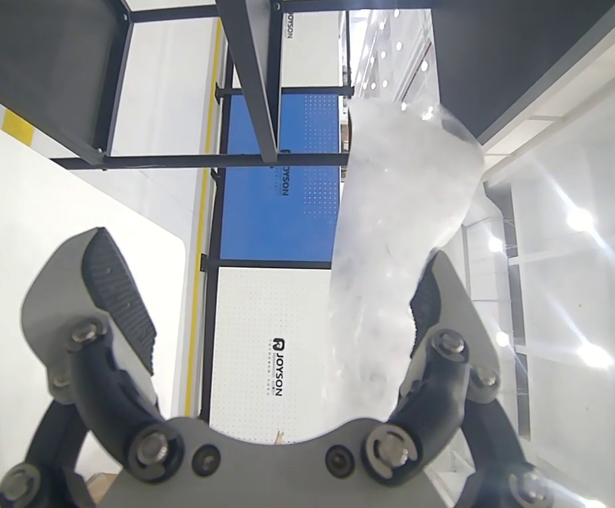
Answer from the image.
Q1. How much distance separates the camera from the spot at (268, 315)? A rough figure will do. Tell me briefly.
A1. About 2.4 m from the camera.

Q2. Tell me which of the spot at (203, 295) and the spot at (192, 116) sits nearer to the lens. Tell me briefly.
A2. It's the spot at (192, 116).

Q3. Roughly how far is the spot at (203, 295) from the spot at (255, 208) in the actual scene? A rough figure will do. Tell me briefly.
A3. ~0.8 m

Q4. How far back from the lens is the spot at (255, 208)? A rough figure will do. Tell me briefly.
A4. Estimated at 2.5 m.

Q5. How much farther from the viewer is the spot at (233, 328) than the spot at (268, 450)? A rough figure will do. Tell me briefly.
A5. 2.3 m behind.

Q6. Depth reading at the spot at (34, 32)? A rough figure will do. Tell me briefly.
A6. It's 0.4 m away.

